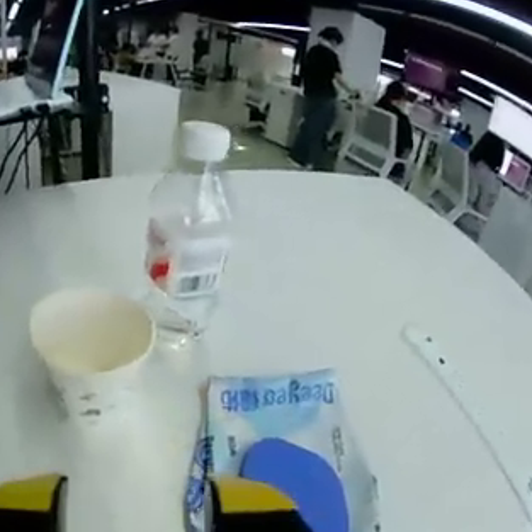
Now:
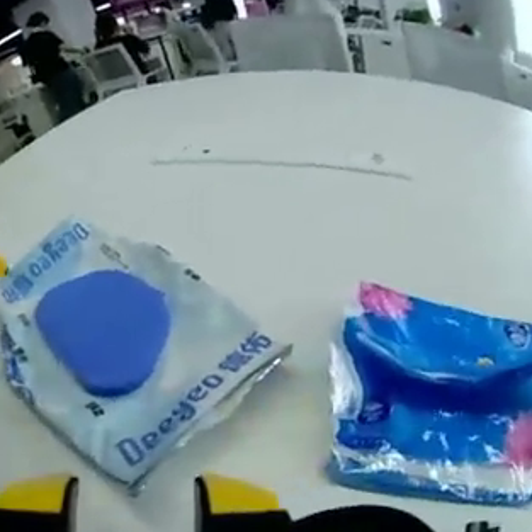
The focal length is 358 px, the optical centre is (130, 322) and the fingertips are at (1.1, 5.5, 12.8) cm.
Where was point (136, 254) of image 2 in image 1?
[354, 465]
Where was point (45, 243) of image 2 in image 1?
[294, 379]
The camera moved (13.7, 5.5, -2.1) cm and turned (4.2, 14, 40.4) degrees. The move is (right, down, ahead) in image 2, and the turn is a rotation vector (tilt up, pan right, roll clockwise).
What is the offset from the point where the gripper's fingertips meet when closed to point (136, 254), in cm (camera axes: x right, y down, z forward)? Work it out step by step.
Match in image 1: (354, 465)
Lens distortion: too large to triangulate
Estimated depth ≈ 24.9 cm
Right of the camera = (x - centre x) * depth / focal length = (136 - 130) * 24.9 / 358 = 0.4 cm
Down from the camera = (y - centre y) * depth / focal length = (254 - 322) * 24.9 / 358 = -4.7 cm
Offset = (right, down, depth) - fingertips = (0.4, -4.7, 24.9) - (1.1, 5.5, 12.8) = (-0.7, -10.2, 12.1) cm
Between the fingers? no
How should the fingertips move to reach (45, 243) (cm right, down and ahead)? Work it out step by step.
Match in image 1: (294, 379)
Lens distortion: too large to triangulate
Estimated depth ≈ 28.2 cm
Right of the camera ≈ -7.0 cm
Down from the camera ≈ -6.4 cm
Offset = (right, down, depth) - fingertips = (-7.0, -6.4, 28.2) - (1.1, 5.5, 12.8) = (-8.1, -11.9, 15.4) cm
Between the fingers? no
